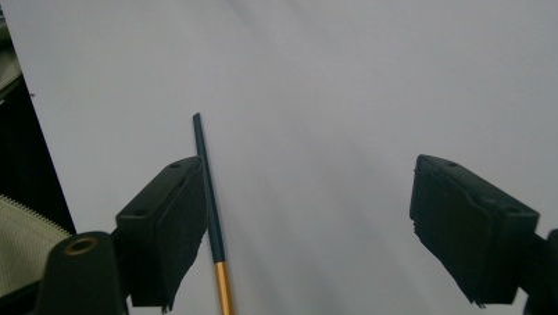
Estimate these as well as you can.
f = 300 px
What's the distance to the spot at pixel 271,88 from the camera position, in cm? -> Close to 23.7 cm.
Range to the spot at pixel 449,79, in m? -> About 0.251 m from the camera.
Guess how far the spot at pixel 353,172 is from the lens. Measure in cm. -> Depth: 21.4 cm.
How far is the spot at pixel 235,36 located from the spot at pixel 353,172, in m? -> approx 0.150 m
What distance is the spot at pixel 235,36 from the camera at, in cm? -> The depth is 25.5 cm.
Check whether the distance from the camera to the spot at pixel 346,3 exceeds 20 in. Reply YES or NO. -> NO
